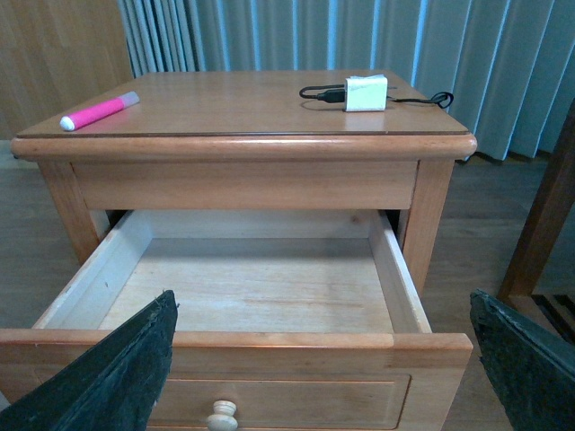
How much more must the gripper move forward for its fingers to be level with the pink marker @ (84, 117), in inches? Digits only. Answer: 12.7
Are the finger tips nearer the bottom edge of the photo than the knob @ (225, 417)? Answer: no
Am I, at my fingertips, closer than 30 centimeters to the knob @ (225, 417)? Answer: yes
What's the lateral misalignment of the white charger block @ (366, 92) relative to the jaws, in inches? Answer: right by 3.2
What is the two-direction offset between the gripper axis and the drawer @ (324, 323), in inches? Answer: right by 1.3, down by 9.1
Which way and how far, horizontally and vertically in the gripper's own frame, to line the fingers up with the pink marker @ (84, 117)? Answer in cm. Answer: left by 23.5, down by 2.9
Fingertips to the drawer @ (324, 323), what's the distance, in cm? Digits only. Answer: 31.6
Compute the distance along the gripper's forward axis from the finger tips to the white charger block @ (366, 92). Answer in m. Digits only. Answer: 0.364
